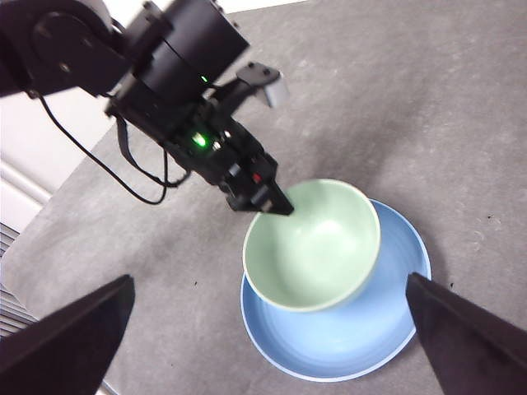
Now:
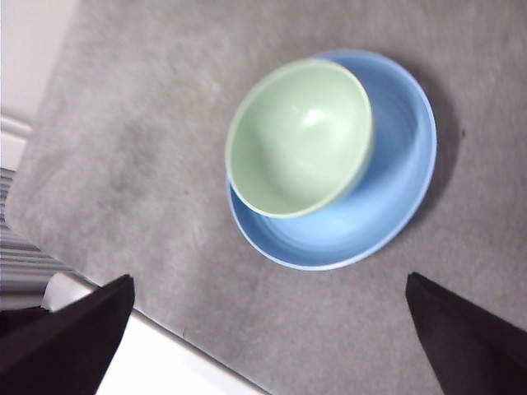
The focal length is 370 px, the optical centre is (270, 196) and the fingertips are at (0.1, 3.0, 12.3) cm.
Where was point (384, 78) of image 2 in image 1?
[390, 221]
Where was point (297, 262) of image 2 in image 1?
[293, 368]
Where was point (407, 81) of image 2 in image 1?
[408, 229]
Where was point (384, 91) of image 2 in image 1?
[387, 232]
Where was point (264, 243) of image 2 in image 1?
[264, 343]
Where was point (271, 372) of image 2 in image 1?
out of view
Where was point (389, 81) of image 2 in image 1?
[393, 224]
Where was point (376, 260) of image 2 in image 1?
[367, 383]
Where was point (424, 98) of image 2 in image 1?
[423, 247]
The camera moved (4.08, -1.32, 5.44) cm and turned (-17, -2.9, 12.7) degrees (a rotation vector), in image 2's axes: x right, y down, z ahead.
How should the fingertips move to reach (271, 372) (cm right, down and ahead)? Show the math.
In image 1: out of view, so can't triangulate
Depth by eye: about 33.5 cm
Right of the camera = (x - centre x) * depth / focal length = (271 - 270) * 33.5 / 370 = 0.1 cm
Down from the camera = (y - centre y) * depth / focal length = (372 - 196) * 33.5 / 370 = 15.9 cm
Offset = (right, down, depth) - fingertips = (0.1, 15.9, 33.5) - (0.1, 3.0, 12.3) = (0.0, 12.9, 21.2) cm
Between the fingers? no
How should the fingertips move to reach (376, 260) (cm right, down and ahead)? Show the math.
In image 1: (367, 383)
Lens distortion: small
Corrected for the turn = (367, 383) rotated by (17, 2.9, -12.7) degrees = (402, 238)
Shift in x = 402 - 376 = 26 px
Pixels from centre = 402 - 270 = 132 px
Depth = (focal length * move right - pixels from centre * move ahead) / shift = (370 * 4.08 - 132 * 5.44) / 26 = (1509.6 - 718.08) / 26 = 791.52 / 26 = 30.4 cm
Right of the camera = (x - centre x) * depth / focal length = (376 - 270) * 30.4 / 370 = 8.7 cm
Down from the camera = (y - centre y) * depth / focal length = (260 - 196) * 30.4 / 370 = 5.3 cm
Offset = (right, down, depth) - fingertips = (8.7, 5.3, 30.4) - (0.1, 3.0, 12.3) = (8.6, 2.3, 18.1) cm
Between the fingers? no
